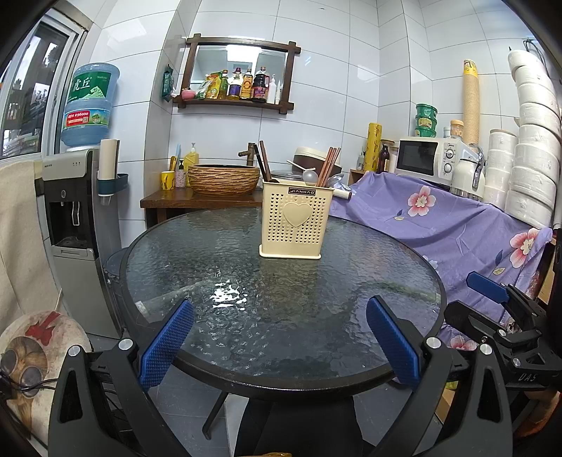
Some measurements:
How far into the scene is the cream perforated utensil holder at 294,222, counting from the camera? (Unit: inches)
Looks like 17 inches.
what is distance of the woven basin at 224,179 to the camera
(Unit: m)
The camera is 0.94 meters from the woven basin at 224,179.
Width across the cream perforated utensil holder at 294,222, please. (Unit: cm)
Close to 13 centimeters.
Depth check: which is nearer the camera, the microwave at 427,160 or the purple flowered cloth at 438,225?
I'd say the purple flowered cloth.
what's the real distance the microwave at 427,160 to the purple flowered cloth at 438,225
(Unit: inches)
Straight line: 17 inches.
